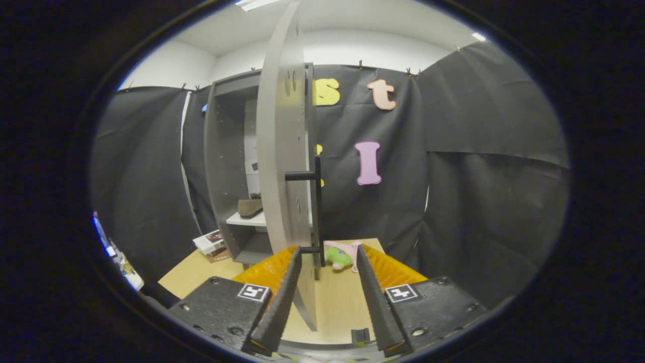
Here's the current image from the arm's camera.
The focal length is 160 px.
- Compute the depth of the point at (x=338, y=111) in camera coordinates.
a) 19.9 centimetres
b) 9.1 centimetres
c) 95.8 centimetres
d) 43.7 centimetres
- c
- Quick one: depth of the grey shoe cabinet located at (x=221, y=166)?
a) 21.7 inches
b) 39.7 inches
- a
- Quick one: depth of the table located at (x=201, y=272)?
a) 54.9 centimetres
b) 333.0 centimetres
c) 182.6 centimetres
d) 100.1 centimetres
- a
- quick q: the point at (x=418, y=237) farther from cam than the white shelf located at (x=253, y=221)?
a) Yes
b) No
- a
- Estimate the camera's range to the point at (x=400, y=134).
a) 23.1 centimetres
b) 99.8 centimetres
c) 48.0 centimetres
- b
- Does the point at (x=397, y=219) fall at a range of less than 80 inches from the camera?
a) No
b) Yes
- b
